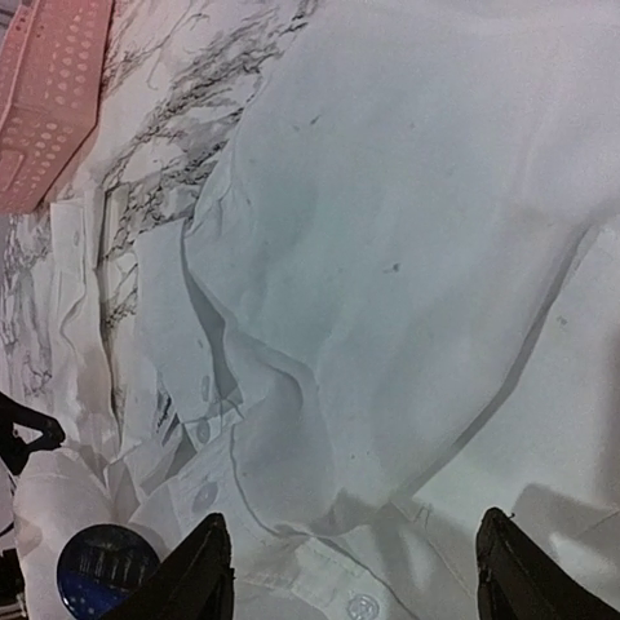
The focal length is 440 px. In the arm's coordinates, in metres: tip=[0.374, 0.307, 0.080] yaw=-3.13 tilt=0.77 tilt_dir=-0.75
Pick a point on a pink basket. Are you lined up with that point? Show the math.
Pink basket: at (43, 97)
Spot straight below the gripper: (433, 484)
Gap right in the picture ≈ -0.277 m
Gap up in the picture ≈ 0.235 m
Picture right, in the arm's axes = (cos(yaw), sin(yaw)) = (cos(-3.13), sin(-3.13)) = (-1.000, -0.012)
Picture up, in the arm's axes = (-sin(yaw), cos(yaw)) = (0.012, -1.000)
Move = gap right · picture right + gap up · picture up = -0.277 · (-1.000, -0.012) + 0.235 · (0.012, -1.000) = (0.280, -0.232) m
Goal = tip + move = (0.374, 0.307) + (0.280, -0.232) = (0.654, 0.075) m
Length of the move = √(0.280² + (-0.232)²) = 0.364 m
Lined up (within 0.02 m)? 0.364 ≥ 0.02, so no
